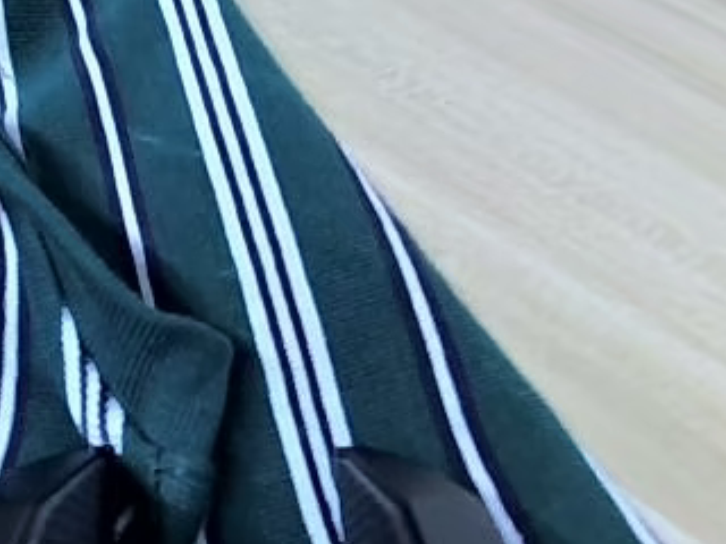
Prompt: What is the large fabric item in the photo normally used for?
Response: Wearing as clothing

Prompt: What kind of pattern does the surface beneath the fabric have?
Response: A light wood grain

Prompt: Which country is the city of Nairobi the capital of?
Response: Nairobi is the capital of Kenya.

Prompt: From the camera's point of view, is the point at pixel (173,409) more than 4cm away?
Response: Yes.

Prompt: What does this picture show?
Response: A striped dark green knit garment lies on a pale wood-grain surface, with two dark gripper tips at the bottom edge.

